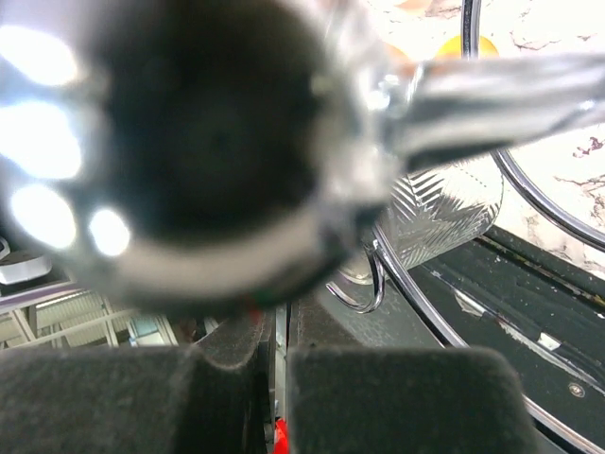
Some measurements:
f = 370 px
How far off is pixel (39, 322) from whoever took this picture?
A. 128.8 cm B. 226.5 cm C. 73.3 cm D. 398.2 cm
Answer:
B
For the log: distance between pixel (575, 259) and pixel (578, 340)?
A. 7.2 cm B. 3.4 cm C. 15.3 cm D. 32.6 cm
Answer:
A
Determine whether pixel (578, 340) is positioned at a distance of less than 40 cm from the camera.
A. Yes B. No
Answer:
A
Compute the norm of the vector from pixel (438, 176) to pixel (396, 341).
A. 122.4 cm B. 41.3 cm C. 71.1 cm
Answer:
B
